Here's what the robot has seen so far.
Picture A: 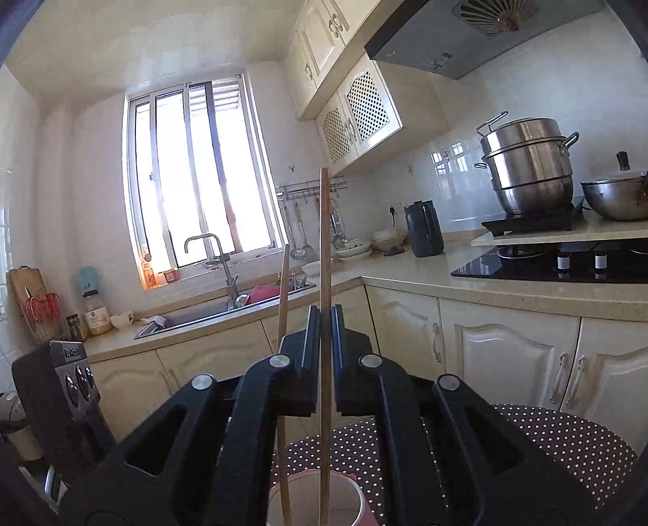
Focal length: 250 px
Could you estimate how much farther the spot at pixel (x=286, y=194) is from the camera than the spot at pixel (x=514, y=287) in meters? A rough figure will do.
The spot at pixel (x=286, y=194) sits 1.07 metres further back.
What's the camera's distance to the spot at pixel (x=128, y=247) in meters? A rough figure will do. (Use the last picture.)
Maybe 1.12 metres.
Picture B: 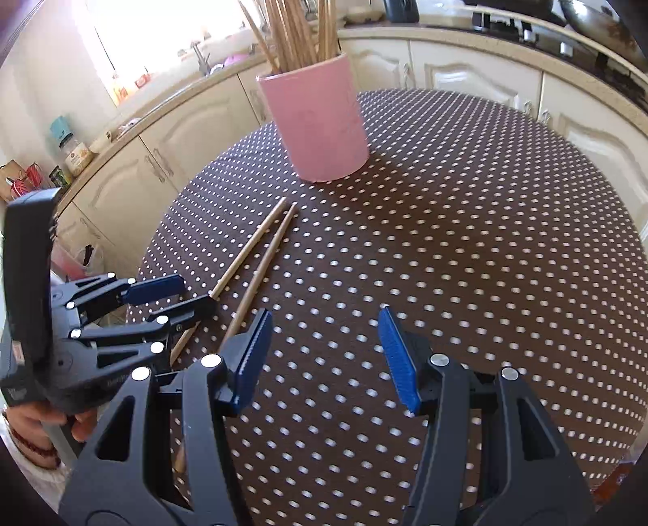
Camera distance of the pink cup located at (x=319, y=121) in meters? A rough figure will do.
Roughly 0.18 metres from the viewpoint.
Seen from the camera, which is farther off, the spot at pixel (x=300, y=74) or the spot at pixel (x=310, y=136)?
Looks like the spot at pixel (x=310, y=136).
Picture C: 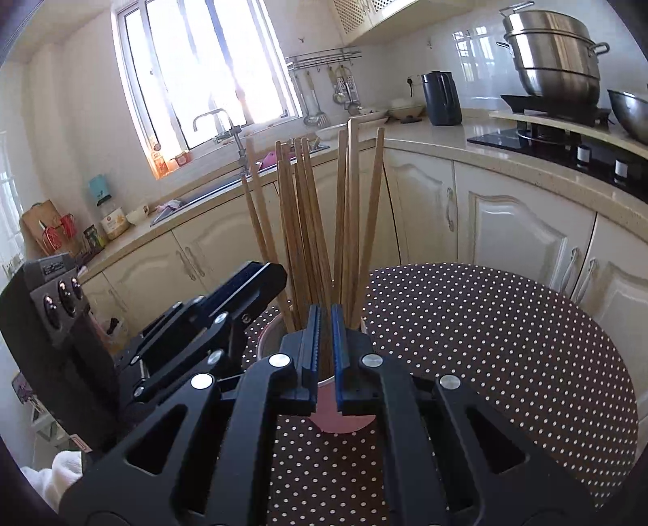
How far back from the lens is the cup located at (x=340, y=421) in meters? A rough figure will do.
0.17 metres from the camera.
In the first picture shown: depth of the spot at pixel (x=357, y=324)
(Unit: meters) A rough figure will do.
Somewhere near 0.99 metres.
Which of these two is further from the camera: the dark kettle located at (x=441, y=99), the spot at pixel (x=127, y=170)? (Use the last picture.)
Looks like the spot at pixel (x=127, y=170).
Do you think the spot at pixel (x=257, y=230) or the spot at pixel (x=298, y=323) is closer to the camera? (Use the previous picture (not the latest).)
the spot at pixel (x=298, y=323)
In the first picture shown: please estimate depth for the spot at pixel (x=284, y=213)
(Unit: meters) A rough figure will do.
Looks like 1.49 metres.
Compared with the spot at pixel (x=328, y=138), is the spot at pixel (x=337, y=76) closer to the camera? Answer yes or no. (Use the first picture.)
yes
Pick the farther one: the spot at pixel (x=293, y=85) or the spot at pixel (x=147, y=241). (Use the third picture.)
I'd go with the spot at pixel (x=293, y=85).
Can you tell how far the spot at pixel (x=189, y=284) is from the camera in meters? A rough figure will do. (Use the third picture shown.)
0.91 metres from the camera.
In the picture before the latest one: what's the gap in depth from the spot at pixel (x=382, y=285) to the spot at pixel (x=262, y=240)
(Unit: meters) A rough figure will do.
Around 0.05 metres, I think.
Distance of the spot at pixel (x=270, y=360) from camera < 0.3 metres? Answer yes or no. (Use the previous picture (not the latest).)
yes
